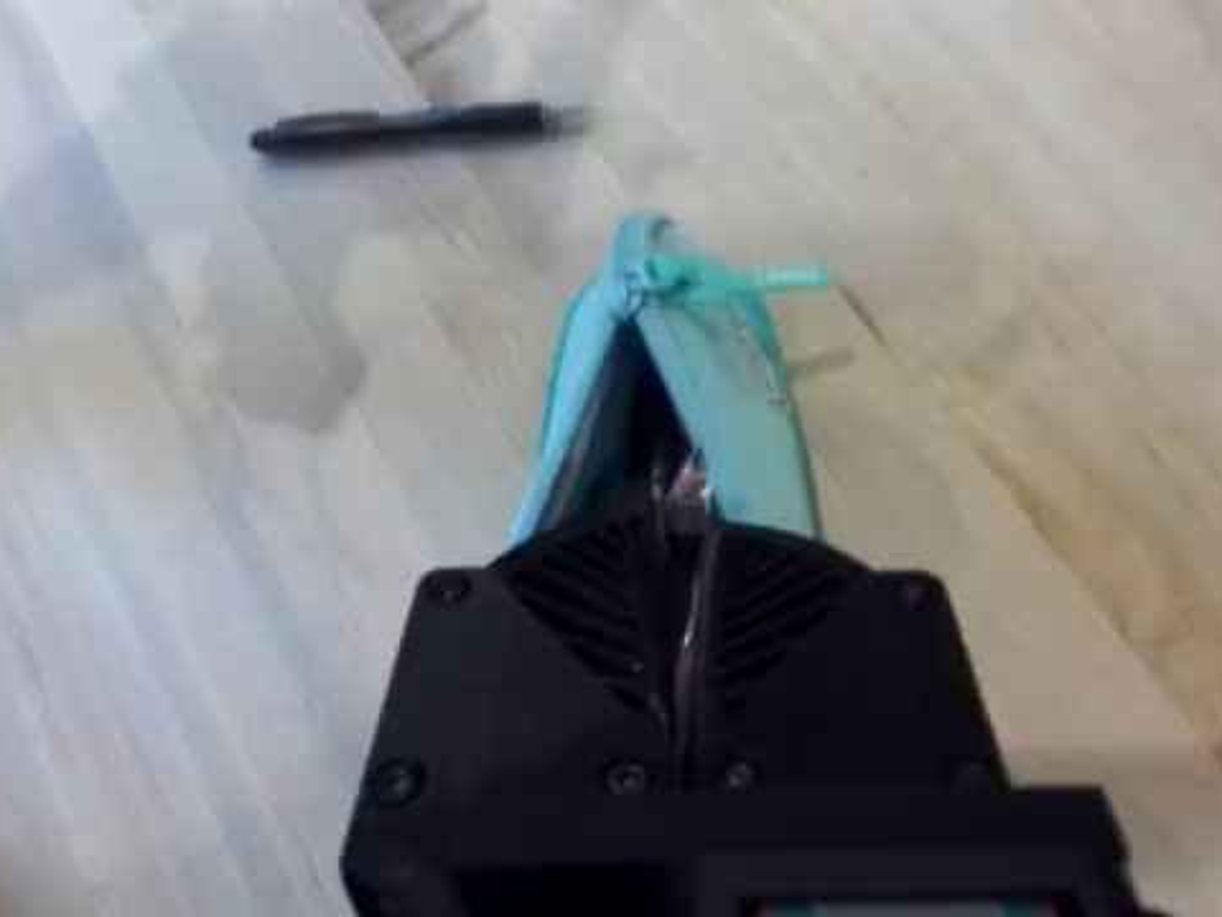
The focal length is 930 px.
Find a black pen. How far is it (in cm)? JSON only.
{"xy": [334, 131], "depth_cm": 39.4}
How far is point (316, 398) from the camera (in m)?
0.37
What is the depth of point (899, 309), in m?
0.34
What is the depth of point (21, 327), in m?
0.40
